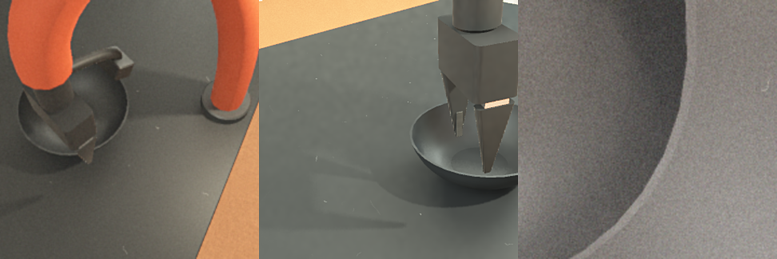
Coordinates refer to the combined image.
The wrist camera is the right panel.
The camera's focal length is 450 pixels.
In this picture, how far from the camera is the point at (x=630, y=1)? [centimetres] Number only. 16
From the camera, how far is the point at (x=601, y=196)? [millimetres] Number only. 170
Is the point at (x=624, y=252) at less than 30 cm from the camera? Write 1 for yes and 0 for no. 1
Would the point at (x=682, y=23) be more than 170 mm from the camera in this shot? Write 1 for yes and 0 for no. 0
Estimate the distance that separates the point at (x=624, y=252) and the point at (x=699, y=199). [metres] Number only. 0.05
